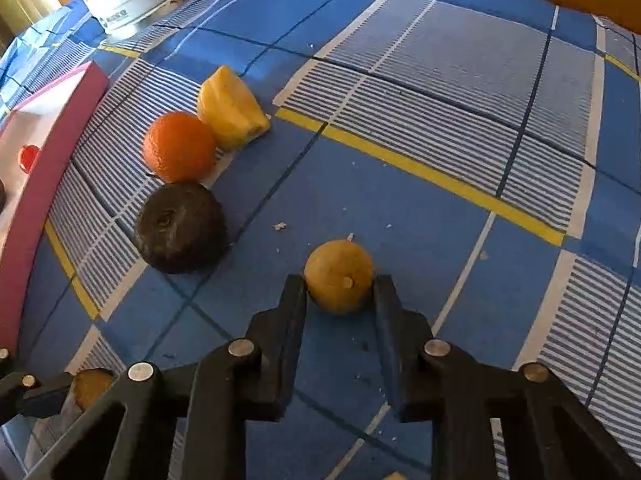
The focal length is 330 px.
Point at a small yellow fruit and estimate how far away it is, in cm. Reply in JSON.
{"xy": [340, 276], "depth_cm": 11.2}
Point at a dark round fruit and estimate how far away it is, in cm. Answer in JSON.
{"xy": [181, 227], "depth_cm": 13.1}
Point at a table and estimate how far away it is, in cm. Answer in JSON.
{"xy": [454, 77], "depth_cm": 17.6}
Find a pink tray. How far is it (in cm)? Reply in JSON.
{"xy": [64, 151], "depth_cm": 19.6}
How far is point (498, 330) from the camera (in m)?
0.11
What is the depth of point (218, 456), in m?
0.04
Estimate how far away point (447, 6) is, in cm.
21.4
